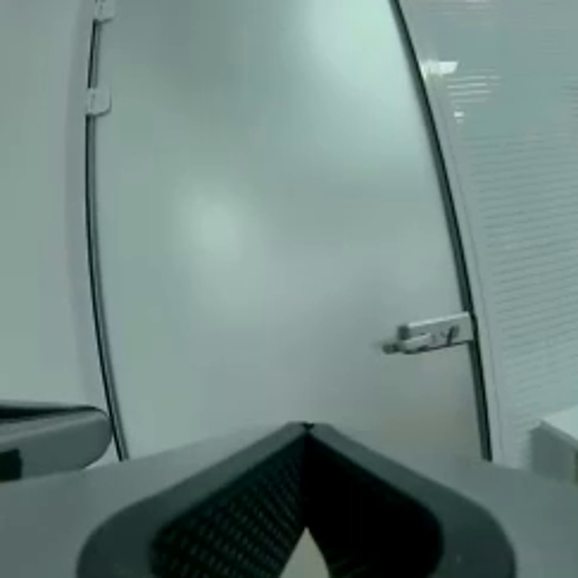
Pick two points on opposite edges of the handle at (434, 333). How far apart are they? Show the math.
Physical size ≈ 19.1 cm
Edges: (387, 341), (472, 328)
Size in pixels = sqrt((472 - 387)^2 + (341 - 328)^2) = 86 px
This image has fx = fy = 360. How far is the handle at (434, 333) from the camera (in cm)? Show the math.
Depth = focal length * physical size / size in pixels = 360 * 19.1 / 86 = 80.0 cm
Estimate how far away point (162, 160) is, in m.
0.813
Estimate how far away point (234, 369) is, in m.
0.757
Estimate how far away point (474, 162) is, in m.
0.794
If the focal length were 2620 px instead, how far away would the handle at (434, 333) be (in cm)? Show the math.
Depth = focal length * physical size / size in pixels = 2620 * 19.1 / 86 = 581.9 cm
